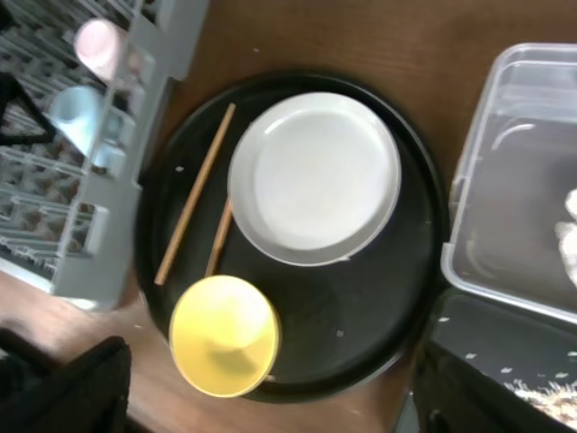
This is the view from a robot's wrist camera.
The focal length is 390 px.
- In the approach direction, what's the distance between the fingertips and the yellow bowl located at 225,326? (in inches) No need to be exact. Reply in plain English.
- Roughly 11 inches ahead of the tips.
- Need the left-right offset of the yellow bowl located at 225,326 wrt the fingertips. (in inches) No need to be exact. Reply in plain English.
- It comes to 2 inches to the left.
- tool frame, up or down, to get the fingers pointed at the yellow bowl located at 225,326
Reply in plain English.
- Shift down.
